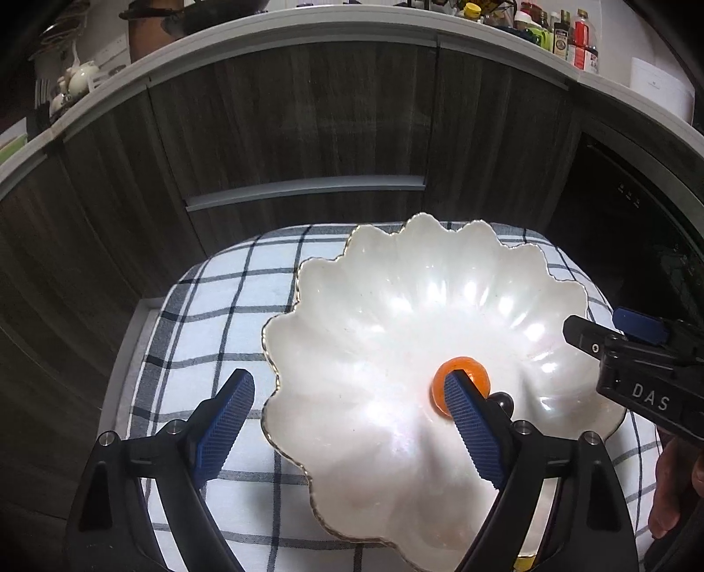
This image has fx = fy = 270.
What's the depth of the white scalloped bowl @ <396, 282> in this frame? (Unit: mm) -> 251 mm.
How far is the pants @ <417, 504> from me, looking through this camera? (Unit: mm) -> This photo doesn't show any pants.
